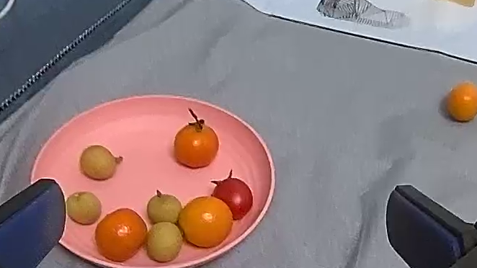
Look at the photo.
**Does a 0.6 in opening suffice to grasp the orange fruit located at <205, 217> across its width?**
no

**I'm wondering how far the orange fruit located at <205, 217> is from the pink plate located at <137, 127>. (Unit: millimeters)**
Roughly 144 mm.

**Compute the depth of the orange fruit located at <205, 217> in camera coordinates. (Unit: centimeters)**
Looks like 37.8 cm.

